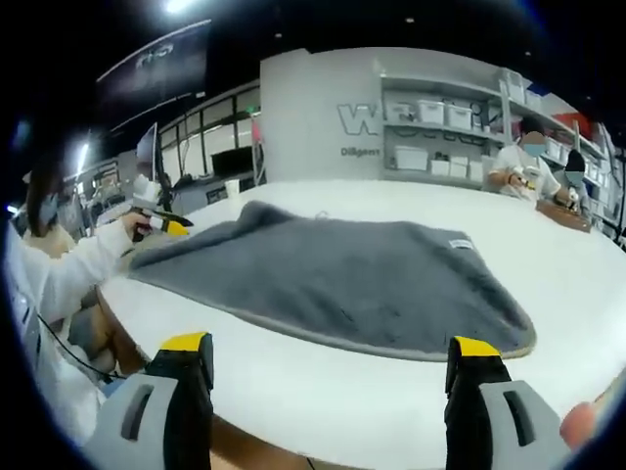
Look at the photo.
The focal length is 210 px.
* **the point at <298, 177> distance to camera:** 9.7 feet
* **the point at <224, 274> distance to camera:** 1.0 feet
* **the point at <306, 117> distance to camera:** 8.3 feet
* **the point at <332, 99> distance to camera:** 7.7 feet
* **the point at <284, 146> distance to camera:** 9.1 feet
